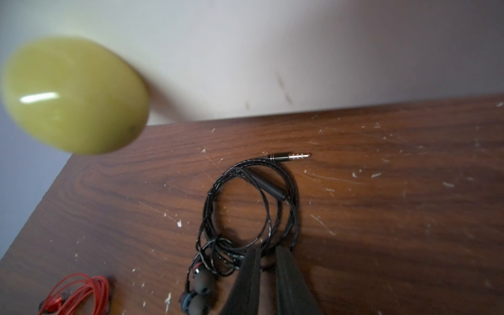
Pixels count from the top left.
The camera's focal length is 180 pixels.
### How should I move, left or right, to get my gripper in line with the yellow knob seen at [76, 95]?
Left.

